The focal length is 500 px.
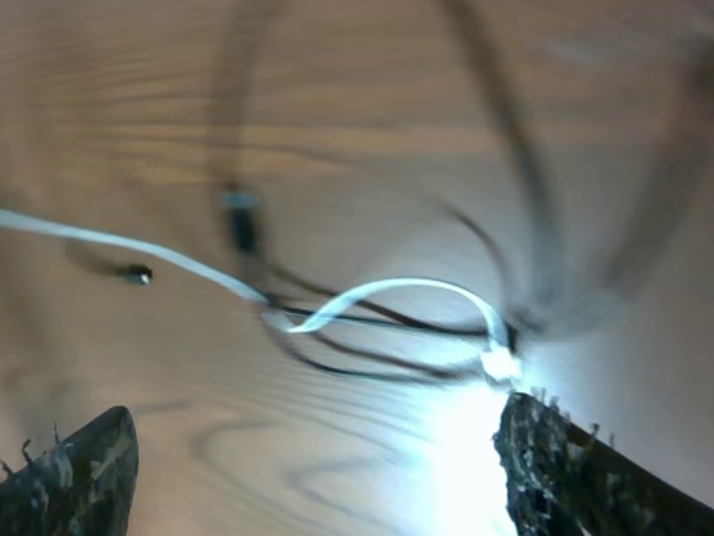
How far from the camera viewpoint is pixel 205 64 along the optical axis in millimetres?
277

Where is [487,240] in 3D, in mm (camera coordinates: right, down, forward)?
(63, -13, 249)

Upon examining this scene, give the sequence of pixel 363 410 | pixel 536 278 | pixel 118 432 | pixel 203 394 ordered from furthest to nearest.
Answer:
pixel 203 394 → pixel 363 410 → pixel 536 278 → pixel 118 432

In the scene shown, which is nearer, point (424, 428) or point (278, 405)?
point (424, 428)

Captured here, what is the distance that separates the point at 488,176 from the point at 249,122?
13.5cm

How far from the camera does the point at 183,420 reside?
1.268ft

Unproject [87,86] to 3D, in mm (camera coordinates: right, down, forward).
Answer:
(-182, -123, 316)

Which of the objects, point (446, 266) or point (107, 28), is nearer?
point (446, 266)

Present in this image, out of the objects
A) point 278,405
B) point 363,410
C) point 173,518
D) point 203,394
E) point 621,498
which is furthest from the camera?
point 173,518

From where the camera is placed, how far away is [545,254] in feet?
0.791

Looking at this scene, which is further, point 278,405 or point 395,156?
point 278,405

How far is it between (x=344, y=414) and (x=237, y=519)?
0.543 feet

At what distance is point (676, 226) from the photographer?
0.716 ft

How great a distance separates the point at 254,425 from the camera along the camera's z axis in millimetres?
355

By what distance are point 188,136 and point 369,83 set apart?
0.122m

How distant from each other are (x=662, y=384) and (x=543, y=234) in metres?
0.087

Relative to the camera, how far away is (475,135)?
0.774 ft

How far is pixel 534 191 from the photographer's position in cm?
23.4

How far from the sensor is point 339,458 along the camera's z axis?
0.332 metres

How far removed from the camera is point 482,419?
281mm

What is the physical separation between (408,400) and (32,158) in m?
0.333

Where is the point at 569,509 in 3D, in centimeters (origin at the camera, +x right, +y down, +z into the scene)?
(2.9, 3.3, 7.1)

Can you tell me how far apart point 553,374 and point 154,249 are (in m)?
0.263
